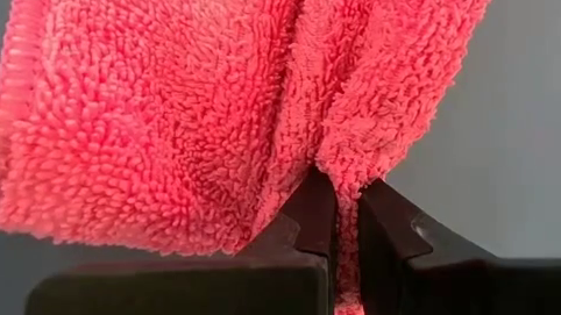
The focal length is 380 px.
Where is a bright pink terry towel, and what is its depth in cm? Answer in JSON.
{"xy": [236, 35], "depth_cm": 10.8}
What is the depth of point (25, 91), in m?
0.085
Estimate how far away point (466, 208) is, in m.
0.160
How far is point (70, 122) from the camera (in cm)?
8.9
